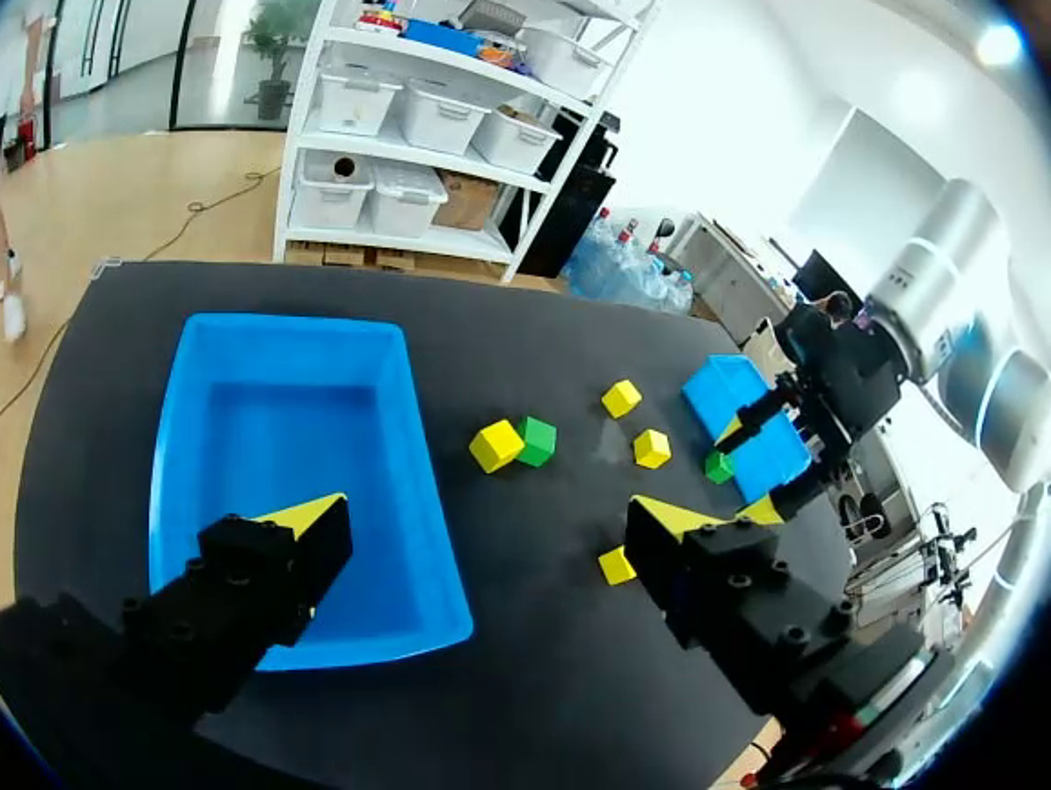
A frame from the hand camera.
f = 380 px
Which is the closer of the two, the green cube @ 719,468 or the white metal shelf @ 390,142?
green cube

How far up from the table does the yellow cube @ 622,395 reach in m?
0.030

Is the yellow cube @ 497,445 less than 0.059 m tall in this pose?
yes

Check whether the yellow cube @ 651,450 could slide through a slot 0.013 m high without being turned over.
no

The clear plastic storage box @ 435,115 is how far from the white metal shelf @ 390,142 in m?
0.192

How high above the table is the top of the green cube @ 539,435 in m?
0.027

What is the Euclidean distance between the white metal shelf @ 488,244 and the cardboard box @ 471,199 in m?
0.237

